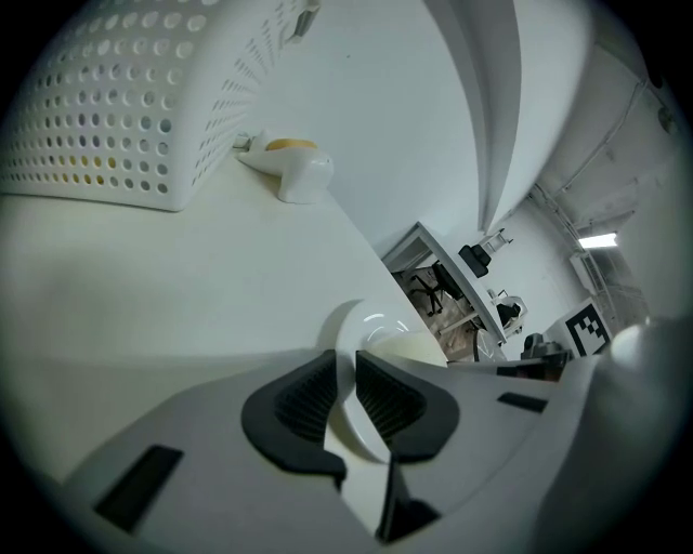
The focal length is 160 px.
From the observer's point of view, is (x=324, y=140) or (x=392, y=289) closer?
(x=392, y=289)

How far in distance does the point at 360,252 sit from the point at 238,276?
16.9cm

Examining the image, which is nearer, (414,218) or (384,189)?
(384,189)

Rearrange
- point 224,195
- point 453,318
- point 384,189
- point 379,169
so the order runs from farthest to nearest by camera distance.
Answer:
point 453,318 → point 384,189 → point 379,169 → point 224,195

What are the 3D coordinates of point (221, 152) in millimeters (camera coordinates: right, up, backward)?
(-162, 156, -155)

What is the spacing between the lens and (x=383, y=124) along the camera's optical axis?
0.382 m

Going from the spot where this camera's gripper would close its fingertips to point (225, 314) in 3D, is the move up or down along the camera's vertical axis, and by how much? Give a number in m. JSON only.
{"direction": "up", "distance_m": 0.025}

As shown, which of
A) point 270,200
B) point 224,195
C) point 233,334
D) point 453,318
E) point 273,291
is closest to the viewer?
point 233,334

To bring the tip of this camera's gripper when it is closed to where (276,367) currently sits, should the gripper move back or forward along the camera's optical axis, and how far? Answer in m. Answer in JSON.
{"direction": "back", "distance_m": 0.022}

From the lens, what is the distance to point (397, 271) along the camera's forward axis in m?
1.934

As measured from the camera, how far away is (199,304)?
8.1 centimetres

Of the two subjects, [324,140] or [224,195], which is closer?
[224,195]

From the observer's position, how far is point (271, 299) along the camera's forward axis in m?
0.116

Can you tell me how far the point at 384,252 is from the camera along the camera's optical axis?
48.94 inches

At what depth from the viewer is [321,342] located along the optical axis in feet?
0.383

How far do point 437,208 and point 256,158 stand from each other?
1210 mm

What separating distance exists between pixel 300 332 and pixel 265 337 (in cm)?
2.5

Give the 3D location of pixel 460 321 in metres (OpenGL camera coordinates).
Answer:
(1.317, -0.586, -1.578)

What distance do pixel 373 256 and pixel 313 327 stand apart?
16.5 cm

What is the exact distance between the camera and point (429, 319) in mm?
1848

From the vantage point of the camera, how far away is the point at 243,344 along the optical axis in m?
0.085

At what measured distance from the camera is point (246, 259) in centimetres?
12.2

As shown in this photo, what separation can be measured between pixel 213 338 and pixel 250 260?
0.068m

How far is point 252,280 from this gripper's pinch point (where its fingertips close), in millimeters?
91

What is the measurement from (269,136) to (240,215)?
0.169m

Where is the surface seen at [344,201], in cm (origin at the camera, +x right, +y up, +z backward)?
(0.1, 26.1, -59.1)

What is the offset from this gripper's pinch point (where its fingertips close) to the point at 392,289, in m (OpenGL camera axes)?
(0.061, 0.026, -0.119)
